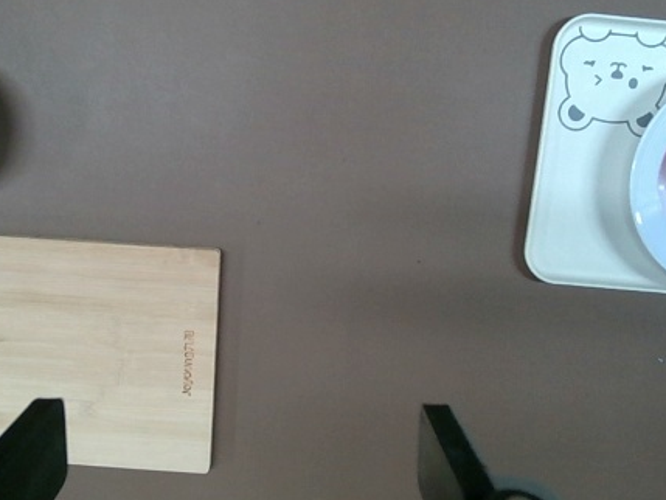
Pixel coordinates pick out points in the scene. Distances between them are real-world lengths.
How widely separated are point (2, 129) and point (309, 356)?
1.267 feet

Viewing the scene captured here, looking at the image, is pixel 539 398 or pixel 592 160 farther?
pixel 539 398

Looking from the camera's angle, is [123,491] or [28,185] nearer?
[28,185]

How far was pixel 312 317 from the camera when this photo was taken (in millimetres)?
625

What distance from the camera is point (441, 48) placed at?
587mm

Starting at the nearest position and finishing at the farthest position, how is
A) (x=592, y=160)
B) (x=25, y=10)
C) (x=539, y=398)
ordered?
(x=25, y=10) → (x=592, y=160) → (x=539, y=398)

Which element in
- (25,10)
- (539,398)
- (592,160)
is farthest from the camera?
(539,398)

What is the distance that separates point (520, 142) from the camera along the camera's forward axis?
2.002 ft

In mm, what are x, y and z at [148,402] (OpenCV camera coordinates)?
(-191, 158, 617)

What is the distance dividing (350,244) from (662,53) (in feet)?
1.176

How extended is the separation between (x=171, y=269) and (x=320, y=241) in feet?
0.499

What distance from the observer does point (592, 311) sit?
64.7 centimetres

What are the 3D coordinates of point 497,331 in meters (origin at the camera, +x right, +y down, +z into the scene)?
(0.168, 0.083, 0.643)

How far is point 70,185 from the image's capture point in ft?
1.904

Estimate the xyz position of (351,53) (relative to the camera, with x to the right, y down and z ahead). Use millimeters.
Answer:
(18, -192, 580)

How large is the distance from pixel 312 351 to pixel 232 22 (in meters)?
0.341

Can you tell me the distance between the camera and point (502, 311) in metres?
0.640

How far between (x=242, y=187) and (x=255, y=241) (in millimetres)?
56

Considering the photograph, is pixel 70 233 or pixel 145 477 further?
pixel 145 477

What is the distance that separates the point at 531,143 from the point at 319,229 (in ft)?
0.749

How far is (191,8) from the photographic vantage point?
1.835 ft

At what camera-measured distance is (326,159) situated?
1.959 ft

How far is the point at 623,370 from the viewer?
0.660 meters
